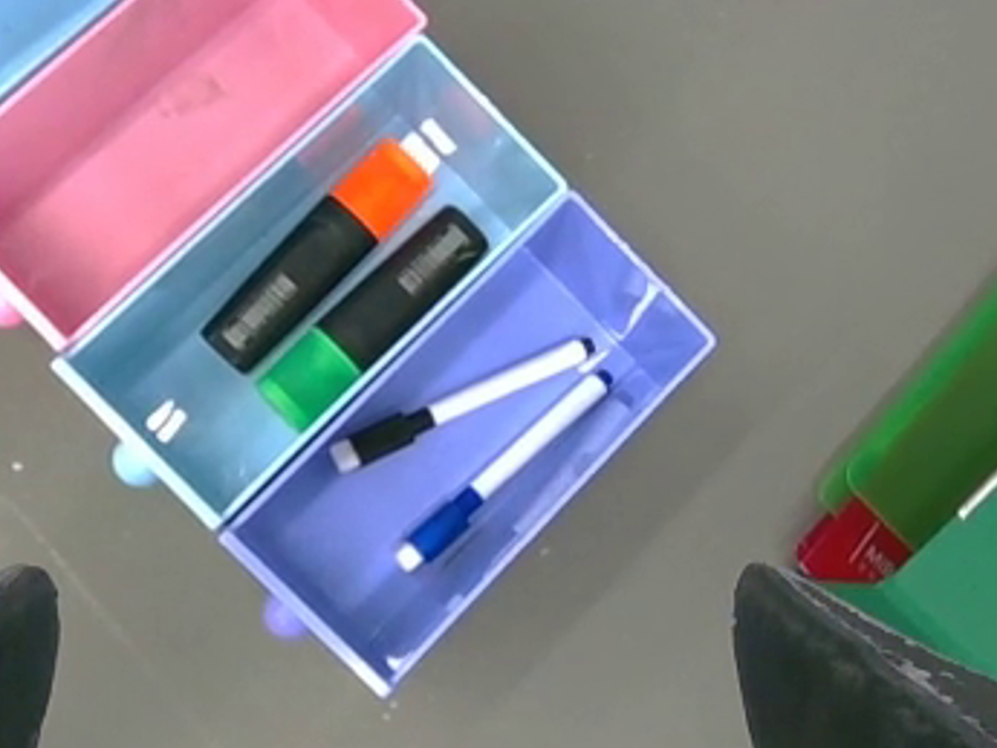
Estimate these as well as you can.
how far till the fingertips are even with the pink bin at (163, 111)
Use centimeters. 30.0
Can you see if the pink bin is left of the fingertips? Yep
